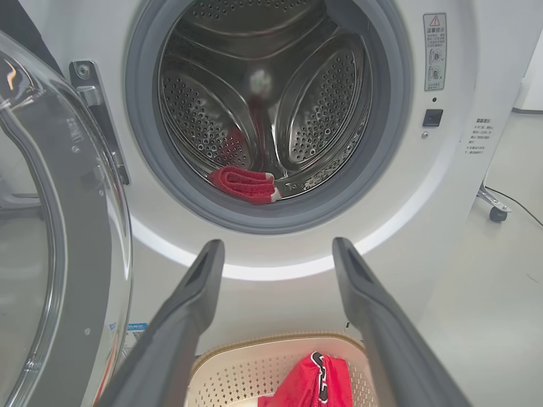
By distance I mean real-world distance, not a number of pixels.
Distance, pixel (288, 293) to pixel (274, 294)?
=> 2.1cm
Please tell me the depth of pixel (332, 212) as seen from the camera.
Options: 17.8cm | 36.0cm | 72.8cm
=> 36.0cm
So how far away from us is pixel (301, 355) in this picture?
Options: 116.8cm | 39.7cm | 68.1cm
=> 39.7cm
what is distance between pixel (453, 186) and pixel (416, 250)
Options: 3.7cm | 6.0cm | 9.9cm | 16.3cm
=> 9.9cm
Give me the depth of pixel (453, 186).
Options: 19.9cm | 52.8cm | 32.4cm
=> 32.4cm
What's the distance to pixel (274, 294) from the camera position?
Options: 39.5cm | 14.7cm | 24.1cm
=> 39.5cm
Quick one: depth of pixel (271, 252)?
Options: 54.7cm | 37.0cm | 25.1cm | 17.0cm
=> 37.0cm
